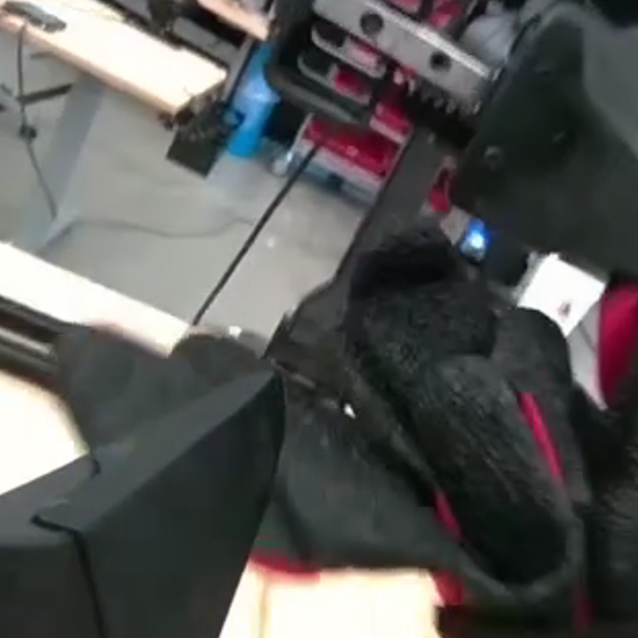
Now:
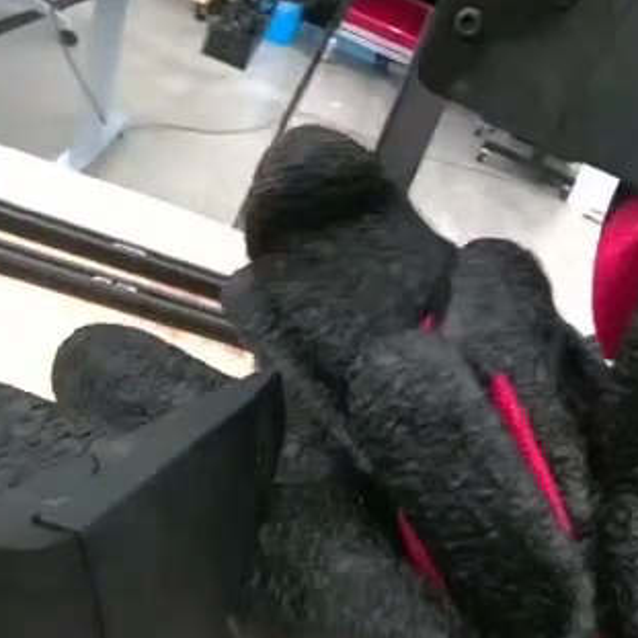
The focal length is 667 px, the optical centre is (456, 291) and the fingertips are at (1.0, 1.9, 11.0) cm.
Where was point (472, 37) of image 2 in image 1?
[495, 168]
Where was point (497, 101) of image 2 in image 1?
[511, 214]
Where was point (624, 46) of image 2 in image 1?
[615, 181]
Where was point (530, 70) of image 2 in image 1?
[538, 194]
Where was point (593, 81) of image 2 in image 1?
[592, 203]
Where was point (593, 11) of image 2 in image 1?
[588, 156]
